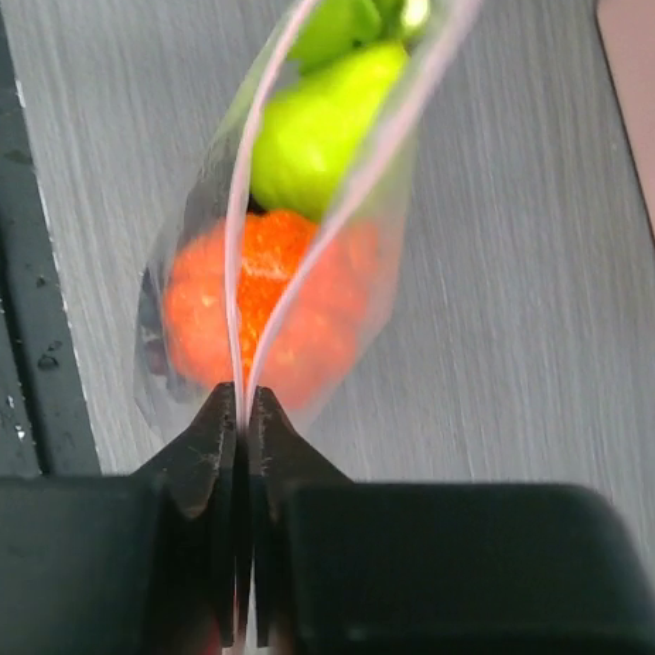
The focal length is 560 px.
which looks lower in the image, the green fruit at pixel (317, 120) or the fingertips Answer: the fingertips
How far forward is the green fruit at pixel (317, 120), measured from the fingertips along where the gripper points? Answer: 11.1 cm
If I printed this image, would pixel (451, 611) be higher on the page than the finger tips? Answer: no
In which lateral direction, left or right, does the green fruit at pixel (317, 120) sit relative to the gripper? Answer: right
